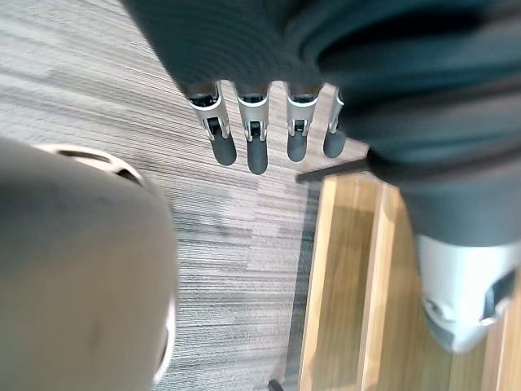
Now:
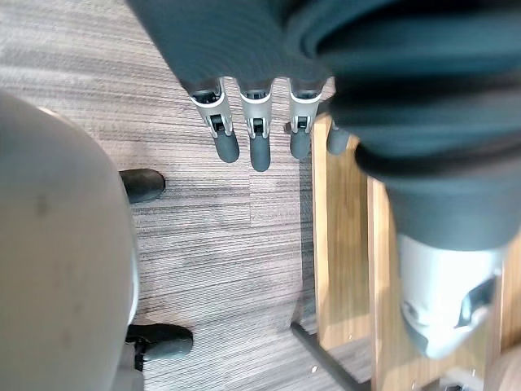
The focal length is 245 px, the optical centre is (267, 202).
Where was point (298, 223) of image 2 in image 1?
[294, 273]
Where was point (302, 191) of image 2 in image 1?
[303, 240]
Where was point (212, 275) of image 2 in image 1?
[197, 315]
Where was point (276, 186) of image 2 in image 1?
[278, 232]
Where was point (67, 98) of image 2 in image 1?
[96, 120]
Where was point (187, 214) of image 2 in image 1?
[185, 248]
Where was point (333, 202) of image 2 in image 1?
[333, 260]
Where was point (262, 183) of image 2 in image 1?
[265, 227]
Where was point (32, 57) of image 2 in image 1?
[71, 78]
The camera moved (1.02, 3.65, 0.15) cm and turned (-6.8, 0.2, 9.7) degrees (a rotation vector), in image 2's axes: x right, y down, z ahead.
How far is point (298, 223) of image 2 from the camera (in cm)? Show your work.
Match in image 1: (294, 273)
Lens distortion: small
Corrected for the turn = (294, 273) rotated by (6.8, -0.2, -9.7) degrees = (301, 237)
Parallax in y = 237 - 223 = 14 px
Pixels from centre = 237 - 202 = 35 px
Depth = (focal length * move down - pixels from centre * move ahead) / parallax = (245 * 3.65 - 35 * 0.15) / 14 = (894.25 - 5.25) / 14 = 889 / 14 = 63.5 cm
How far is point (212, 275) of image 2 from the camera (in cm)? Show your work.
Match in image 1: (197, 315)
Lens distortion: small
Corrected for the turn = (197, 315) rotated by (6.8, -0.2, -9.7) degrees = (216, 291)
Parallax in y = 291 - 275 = 16 px
Pixels from centre = 291 - 202 = 89 px
Depth = (focal length * move down - pixels from centre * move ahead) / parallax = (245 * 3.65 - 89 * 0.15) / 16 = (894.25 - 13.35) / 16 = 880.9 / 16 = 55.1 cm
